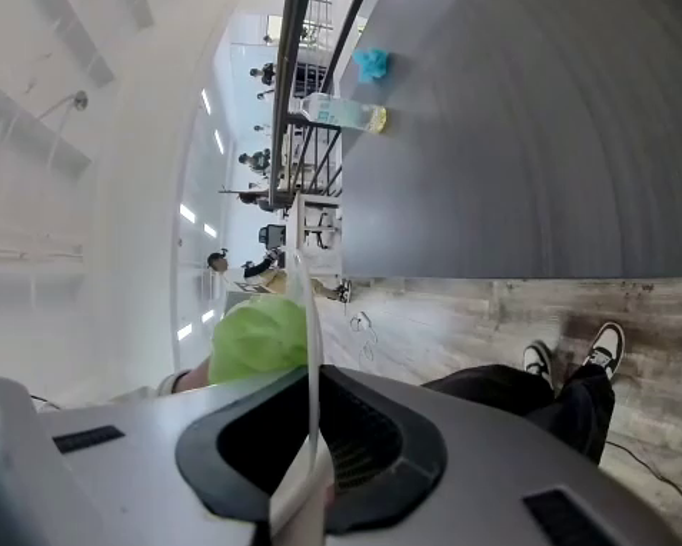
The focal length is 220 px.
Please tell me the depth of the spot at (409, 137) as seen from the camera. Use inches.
13.9 in
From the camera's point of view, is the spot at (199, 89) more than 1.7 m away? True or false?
true
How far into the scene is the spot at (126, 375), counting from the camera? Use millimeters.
1639 mm
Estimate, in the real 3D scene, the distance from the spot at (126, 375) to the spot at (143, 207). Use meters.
2.006 m
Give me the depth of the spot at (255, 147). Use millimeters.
3814 mm
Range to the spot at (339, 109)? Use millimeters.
382 mm
